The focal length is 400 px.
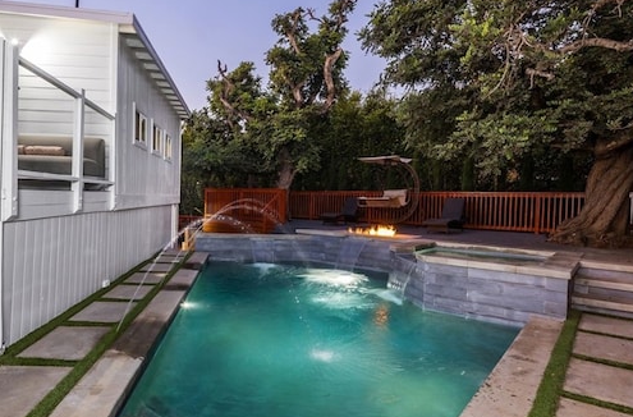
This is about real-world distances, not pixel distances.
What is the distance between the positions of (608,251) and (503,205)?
15.6ft

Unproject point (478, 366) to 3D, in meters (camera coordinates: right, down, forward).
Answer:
(1.59, 1.55, 4.01)

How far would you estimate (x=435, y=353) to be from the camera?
434 cm

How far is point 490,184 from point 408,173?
9.04ft

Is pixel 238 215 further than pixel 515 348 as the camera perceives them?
Yes

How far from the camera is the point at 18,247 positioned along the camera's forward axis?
338 cm

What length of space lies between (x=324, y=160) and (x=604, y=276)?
12.7 m

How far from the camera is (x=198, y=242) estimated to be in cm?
1021

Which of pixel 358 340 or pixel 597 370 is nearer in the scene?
pixel 597 370

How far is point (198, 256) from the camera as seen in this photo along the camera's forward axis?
909 cm

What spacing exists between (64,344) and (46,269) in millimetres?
910

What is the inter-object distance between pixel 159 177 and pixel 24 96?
11.1ft

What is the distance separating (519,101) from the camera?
7331 mm

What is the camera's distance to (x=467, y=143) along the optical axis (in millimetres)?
8016

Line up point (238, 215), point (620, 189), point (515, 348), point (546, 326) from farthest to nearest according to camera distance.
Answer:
point (238, 215)
point (620, 189)
point (546, 326)
point (515, 348)

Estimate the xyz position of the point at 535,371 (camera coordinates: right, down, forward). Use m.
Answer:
(1.73, 1.30, 3.26)

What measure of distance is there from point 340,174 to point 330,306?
36.4 ft

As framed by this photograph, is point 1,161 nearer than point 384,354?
Yes

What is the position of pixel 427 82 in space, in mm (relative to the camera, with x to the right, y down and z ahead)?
(2400, -2734, 8889)

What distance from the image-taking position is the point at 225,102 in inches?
622

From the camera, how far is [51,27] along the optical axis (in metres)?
6.21

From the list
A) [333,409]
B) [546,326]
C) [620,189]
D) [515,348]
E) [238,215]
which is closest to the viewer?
[333,409]

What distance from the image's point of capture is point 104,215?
5.73m
